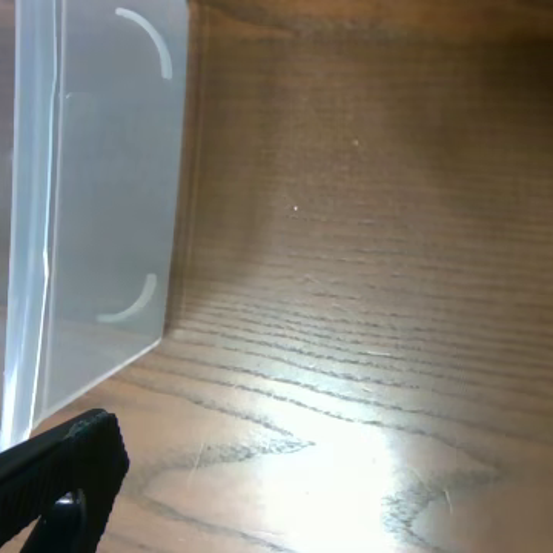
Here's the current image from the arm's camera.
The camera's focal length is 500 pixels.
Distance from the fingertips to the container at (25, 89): 0.140 metres.
